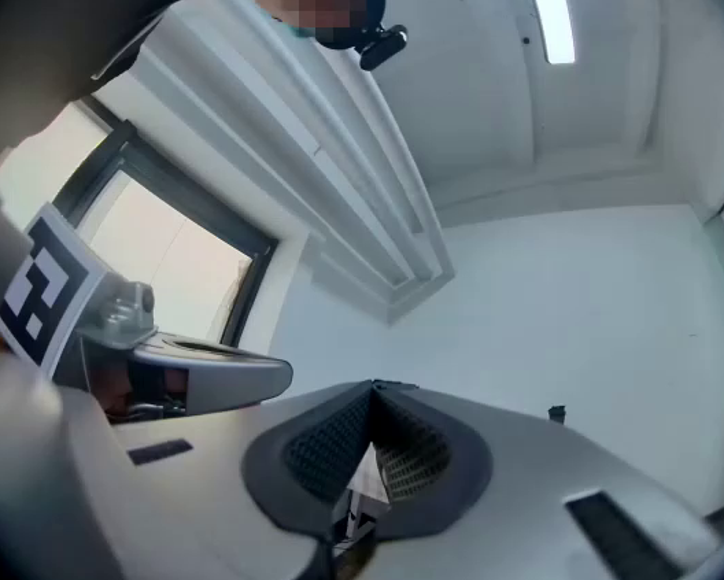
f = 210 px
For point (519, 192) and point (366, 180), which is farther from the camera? Point (519, 192).
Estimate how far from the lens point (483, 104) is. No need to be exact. Around 4 ft.
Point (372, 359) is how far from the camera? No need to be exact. Around 5 ft.
